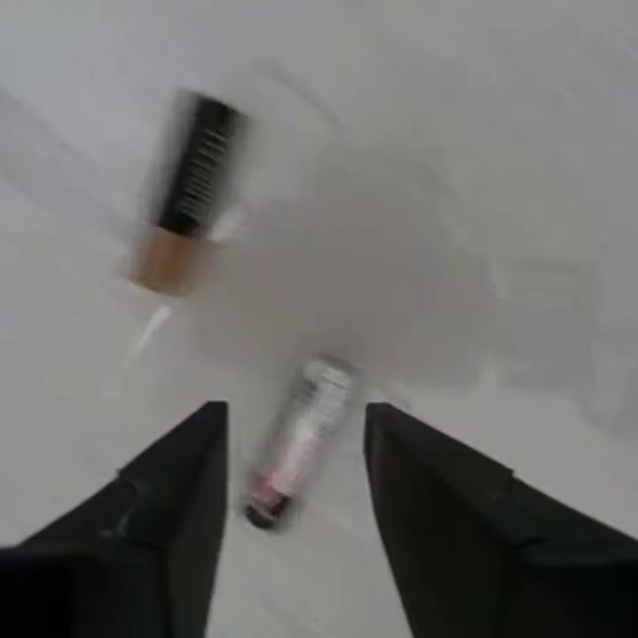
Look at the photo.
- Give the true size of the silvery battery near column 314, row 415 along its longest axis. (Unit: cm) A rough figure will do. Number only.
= 5
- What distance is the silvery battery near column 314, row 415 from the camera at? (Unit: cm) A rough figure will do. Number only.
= 15
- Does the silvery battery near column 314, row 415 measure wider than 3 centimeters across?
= No
